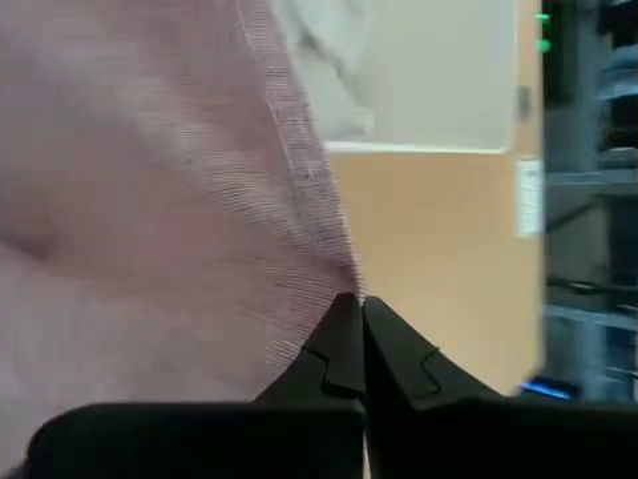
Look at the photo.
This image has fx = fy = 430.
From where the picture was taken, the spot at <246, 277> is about 5.8 in away.
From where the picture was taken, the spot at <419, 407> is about 2.3 in away.
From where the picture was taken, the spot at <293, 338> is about 5.4 in away.
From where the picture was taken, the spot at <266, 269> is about 5.6 in away.
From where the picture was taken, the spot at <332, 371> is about 2.6 in away.
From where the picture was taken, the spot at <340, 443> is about 1.4 in away.
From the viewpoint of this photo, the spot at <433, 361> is 2.8 in away.
